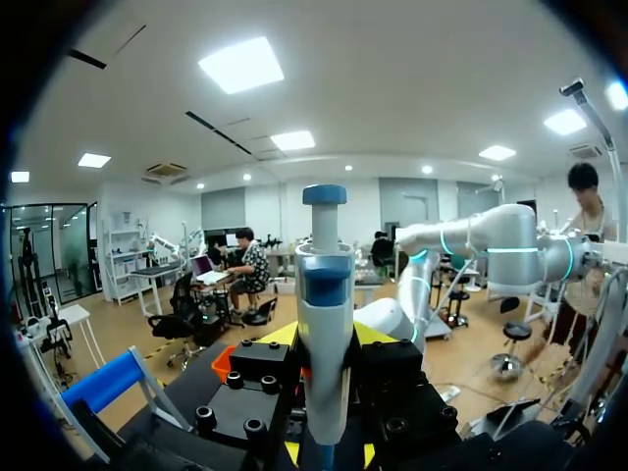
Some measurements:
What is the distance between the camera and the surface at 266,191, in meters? It's roughly 5.461 meters from the lens.
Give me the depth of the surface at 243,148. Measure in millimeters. Somewhere near 3011 millimeters.
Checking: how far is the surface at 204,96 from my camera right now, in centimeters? The depth is 140.9 centimeters.
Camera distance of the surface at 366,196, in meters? That's 5.286 meters.
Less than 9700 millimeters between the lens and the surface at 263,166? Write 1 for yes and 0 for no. 1
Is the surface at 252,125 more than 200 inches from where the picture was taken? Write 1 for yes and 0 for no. 0
